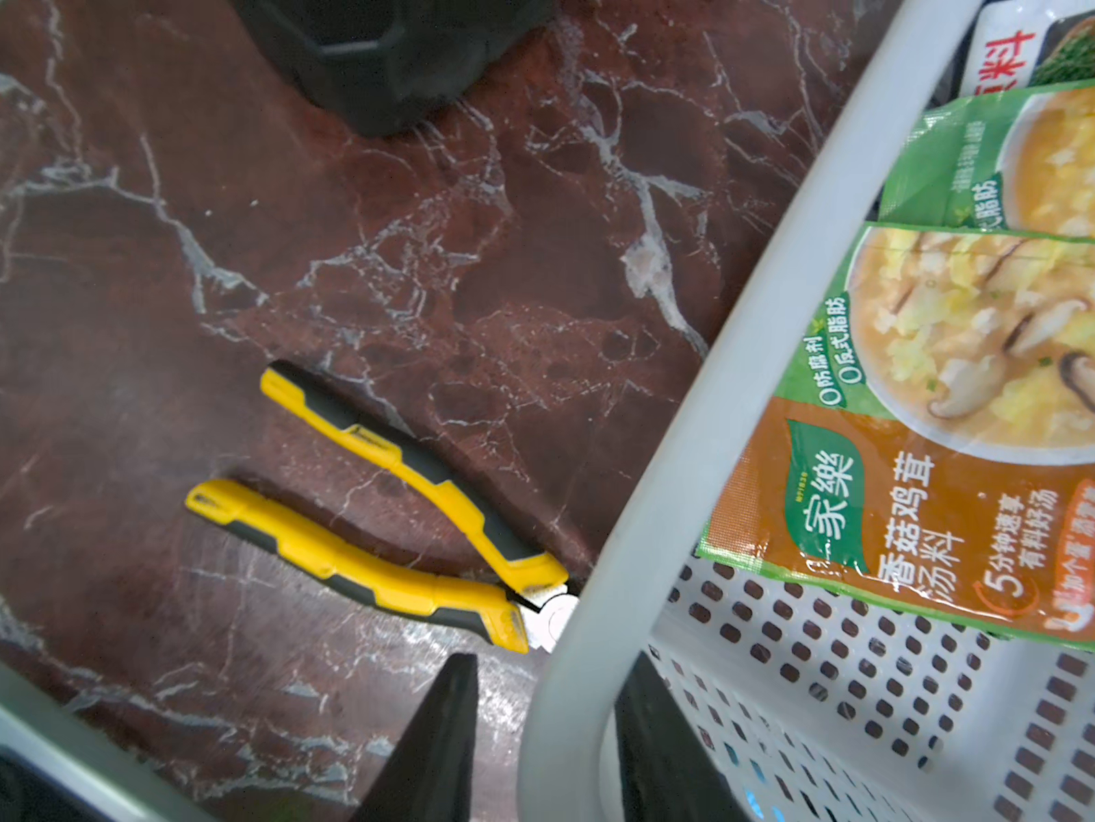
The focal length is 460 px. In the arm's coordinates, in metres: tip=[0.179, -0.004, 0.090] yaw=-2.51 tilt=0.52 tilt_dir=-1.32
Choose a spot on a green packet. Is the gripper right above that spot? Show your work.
Green packet: pixel (965, 477)
Going straight down, the gripper lands at: (543, 669)
Error right in the picture ≈ 0.142 m
Error up in the picture ≈ 0.030 m
Picture right, in the arm's axes = (cos(yaw), sin(yaw)) = (cos(-2.51), sin(-2.51)) = (-0.807, -0.590)
Picture up, in the arm's axes = (-sin(yaw), cos(yaw)) = (0.590, -0.807)
Move = error right × picture right + error up × picture up = 0.142 × (-0.807, -0.590) + 0.030 × (0.590, -0.807) = (-0.097, -0.108) m
Goal = tip + move = (0.179, -0.004) + (-0.097, -0.108) = (0.082, -0.112) m
Length of the move = √((-0.097)² + (-0.108)²) = 0.145 m
Lined up (within 0.02 m)? 0.145 ≥ 0.02, so no
